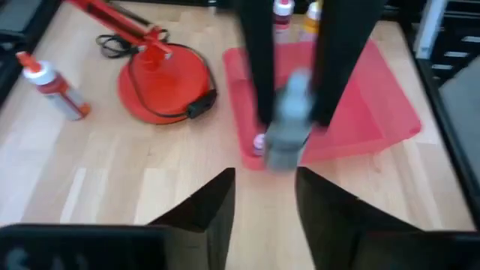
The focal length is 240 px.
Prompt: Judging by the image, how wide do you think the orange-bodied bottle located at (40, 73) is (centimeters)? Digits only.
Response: 3.4

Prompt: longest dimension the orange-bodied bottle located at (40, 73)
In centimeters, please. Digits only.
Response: 11.7

